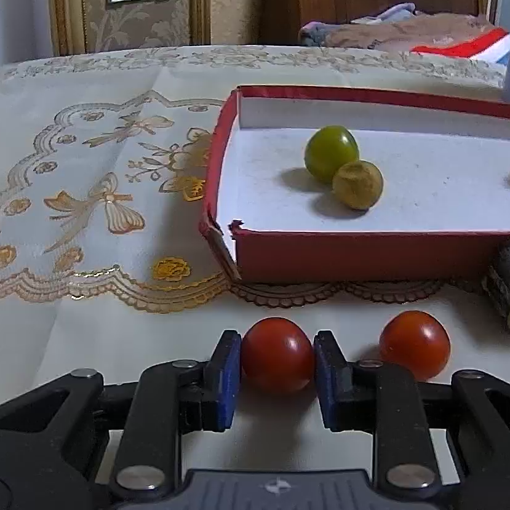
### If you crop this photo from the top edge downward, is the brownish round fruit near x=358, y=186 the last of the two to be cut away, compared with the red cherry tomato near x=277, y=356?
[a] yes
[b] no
[b] no

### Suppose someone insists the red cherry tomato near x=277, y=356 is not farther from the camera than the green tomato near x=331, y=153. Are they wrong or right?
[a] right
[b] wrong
[a] right

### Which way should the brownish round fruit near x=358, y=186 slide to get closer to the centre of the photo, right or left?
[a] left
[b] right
[a] left

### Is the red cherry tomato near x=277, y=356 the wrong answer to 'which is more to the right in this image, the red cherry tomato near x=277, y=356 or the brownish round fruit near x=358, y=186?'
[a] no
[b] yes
[b] yes

